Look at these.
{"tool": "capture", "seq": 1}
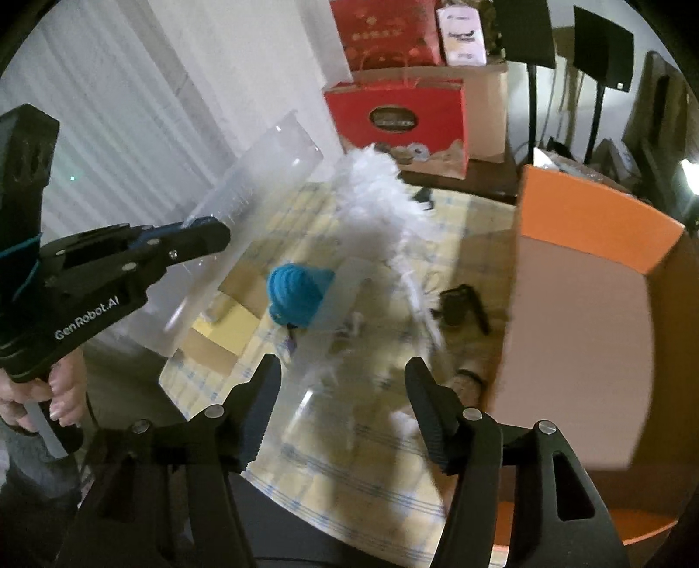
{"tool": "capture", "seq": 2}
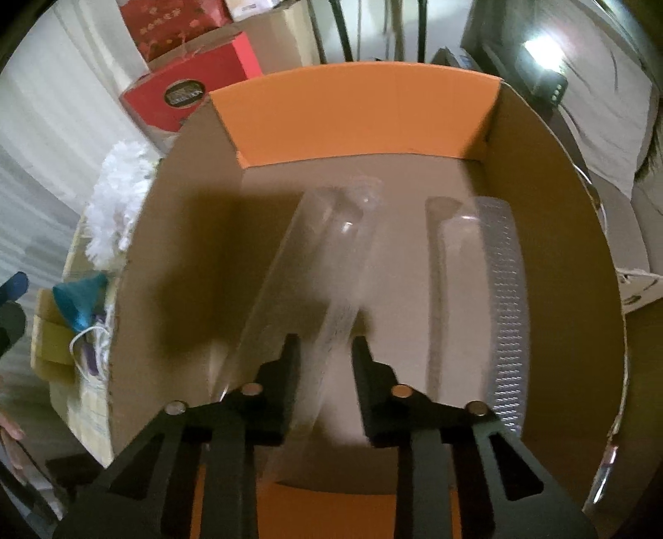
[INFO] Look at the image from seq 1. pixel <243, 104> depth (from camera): 335 millimetres
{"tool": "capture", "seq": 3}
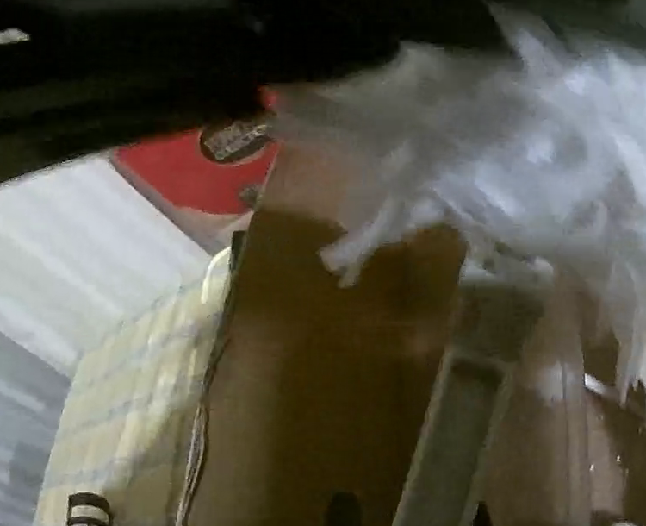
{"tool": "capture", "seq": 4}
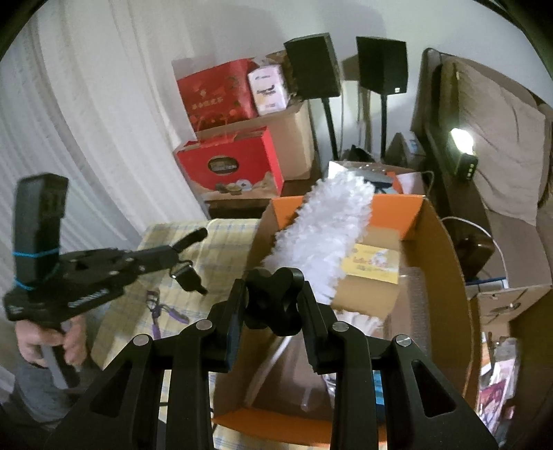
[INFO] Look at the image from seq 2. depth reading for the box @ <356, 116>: 175 millimetres
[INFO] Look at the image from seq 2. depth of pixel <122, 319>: 100 millimetres
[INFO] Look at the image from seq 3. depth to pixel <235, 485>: 127 millimetres
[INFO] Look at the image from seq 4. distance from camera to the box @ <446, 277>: 192 millimetres
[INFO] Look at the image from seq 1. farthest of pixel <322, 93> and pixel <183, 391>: Pixel <322, 93>
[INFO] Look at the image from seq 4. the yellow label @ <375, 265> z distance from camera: 232 millimetres
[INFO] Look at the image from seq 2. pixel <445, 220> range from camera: 182 millimetres
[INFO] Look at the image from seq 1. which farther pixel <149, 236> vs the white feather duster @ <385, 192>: The white feather duster @ <385, 192>
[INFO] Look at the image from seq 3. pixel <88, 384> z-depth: 444 millimetres
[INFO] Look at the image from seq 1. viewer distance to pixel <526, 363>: 193 millimetres
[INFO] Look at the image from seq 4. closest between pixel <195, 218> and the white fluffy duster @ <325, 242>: The white fluffy duster @ <325, 242>
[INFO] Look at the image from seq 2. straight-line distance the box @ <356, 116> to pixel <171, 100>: 521 millimetres
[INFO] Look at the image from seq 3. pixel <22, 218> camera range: 513 millimetres
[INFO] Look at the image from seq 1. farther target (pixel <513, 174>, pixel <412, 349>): Pixel <513, 174>
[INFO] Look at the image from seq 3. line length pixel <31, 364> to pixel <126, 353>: 175 millimetres
